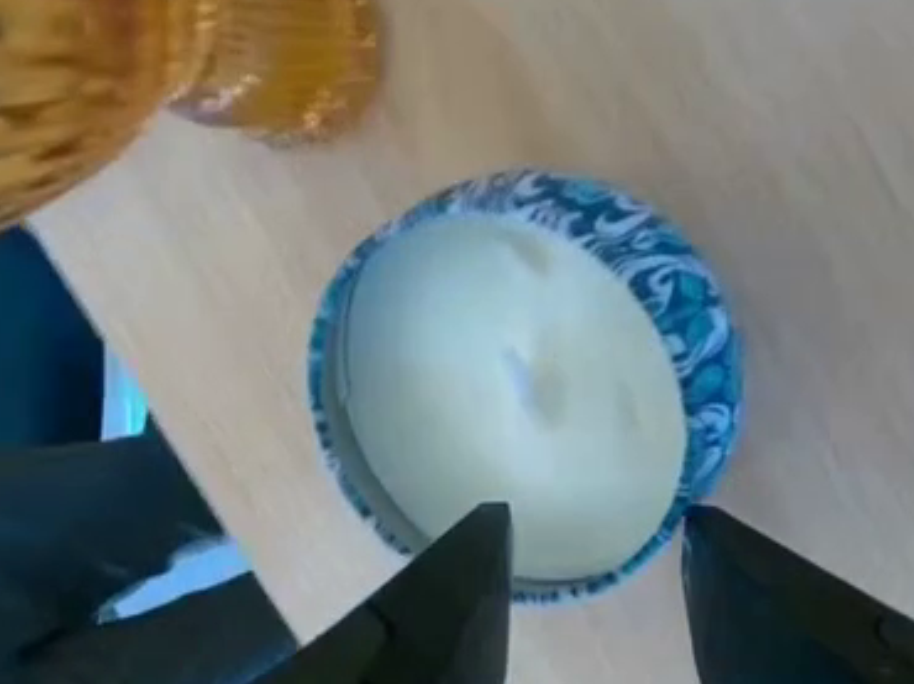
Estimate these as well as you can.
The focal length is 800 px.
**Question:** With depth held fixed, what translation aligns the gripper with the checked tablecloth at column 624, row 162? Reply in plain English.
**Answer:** I'd need a view that shows the checked tablecloth, and this one doesn't.

**Question:** At which pixel can you see the amber holder, and how far away, in m?
**Answer:** column 16, row 75, 0.079 m

